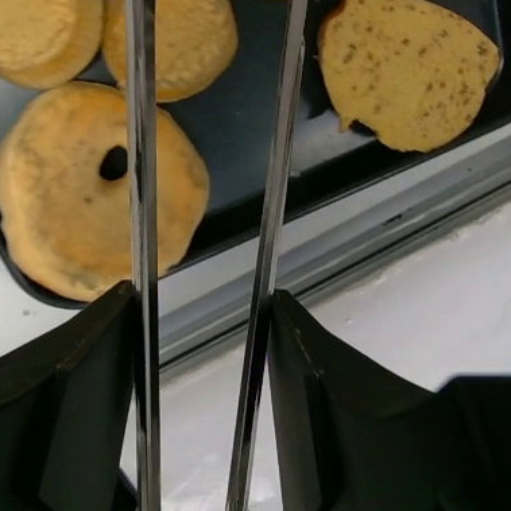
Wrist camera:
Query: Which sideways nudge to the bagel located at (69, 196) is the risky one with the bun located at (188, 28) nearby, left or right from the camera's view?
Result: Right.
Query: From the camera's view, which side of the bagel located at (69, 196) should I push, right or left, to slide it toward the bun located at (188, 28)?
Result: Left.
